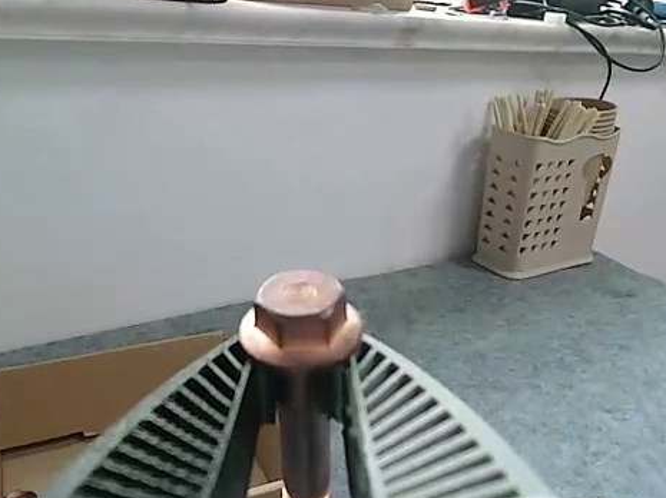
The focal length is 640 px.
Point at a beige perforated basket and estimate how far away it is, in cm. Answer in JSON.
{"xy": [546, 196], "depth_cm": 69.0}
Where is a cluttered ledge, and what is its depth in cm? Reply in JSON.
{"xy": [437, 23], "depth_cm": 60.4}
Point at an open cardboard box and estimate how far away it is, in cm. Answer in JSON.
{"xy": [80, 405], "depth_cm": 41.3}
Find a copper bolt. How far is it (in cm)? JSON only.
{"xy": [298, 308], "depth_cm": 10.9}
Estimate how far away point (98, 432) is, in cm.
41.8
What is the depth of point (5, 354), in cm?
50.9
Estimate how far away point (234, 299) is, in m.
0.613
